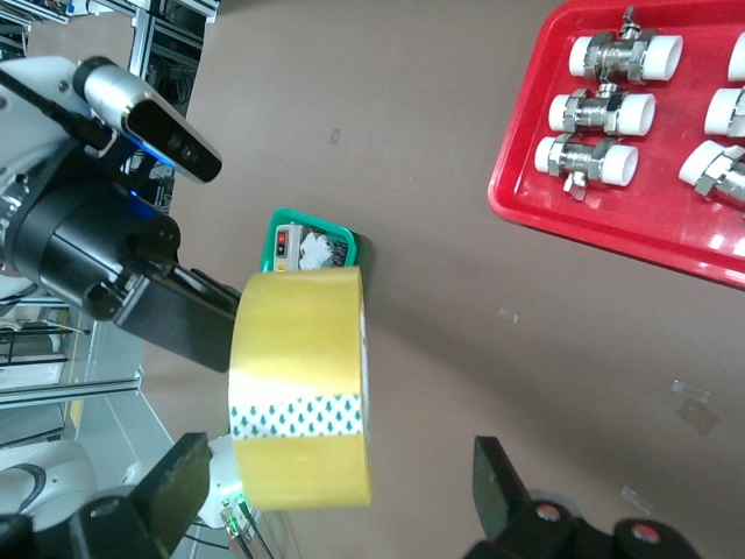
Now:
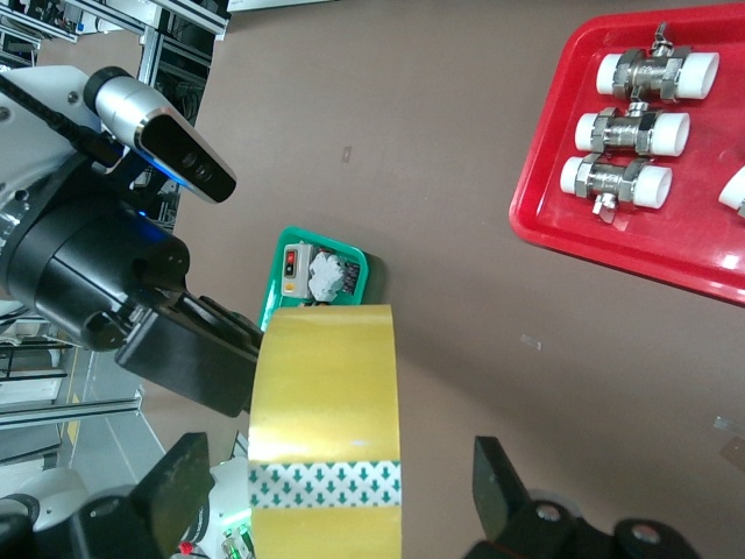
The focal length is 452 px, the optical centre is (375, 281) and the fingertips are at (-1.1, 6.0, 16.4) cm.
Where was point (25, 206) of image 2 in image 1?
[25, 189]
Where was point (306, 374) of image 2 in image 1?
[275, 327]
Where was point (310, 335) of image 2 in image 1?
[283, 293]
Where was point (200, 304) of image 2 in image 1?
[190, 274]
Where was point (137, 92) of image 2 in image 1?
[122, 79]
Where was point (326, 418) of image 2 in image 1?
[296, 361]
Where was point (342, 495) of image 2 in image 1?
[311, 425]
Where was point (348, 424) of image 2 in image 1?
[315, 365]
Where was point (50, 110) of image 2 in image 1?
[43, 98]
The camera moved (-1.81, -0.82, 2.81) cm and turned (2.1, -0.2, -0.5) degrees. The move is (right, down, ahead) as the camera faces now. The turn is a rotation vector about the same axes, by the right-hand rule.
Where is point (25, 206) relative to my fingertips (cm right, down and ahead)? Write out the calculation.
Same point in image 1: (25, 189)
Lens distortion: small
Without the rotation = (25, 189) rotated by (-2.1, 0.2, 0.5) degrees = (31, 203)
Parallax in x = 31 - 25 = 6 px, too small to triangulate
Estimated depth ≈ 25.1 cm
Right of the camera ≈ -19.7 cm
Down from the camera ≈ -4.2 cm
From the fingertips = (right, down, depth) - fingertips = (-19.7, -4.2, 25.1) - (-1.1, 6.0, 16.4) = (-18.6, -10.2, 8.7) cm
Between the fingers? no
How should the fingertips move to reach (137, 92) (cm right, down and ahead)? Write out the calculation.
Same point in image 1: (122, 79)
Lens distortion: small
Without the rotation = (122, 79) rotated by (-2.1, 0.2, 0.5) degrees = (130, 97)
Parallax in x = 130 - 137 = -7 px, too small to triangulate
Estimated depth ≈ 25.7 cm
Right of the camera ≈ -13.7 cm
Down from the camera ≈ -10.9 cm
From the fingertips = (right, down, depth) - fingertips = (-13.7, -10.9, 25.7) - (-1.1, 6.0, 16.4) = (-12.6, -16.9, 9.3) cm
Between the fingers? no
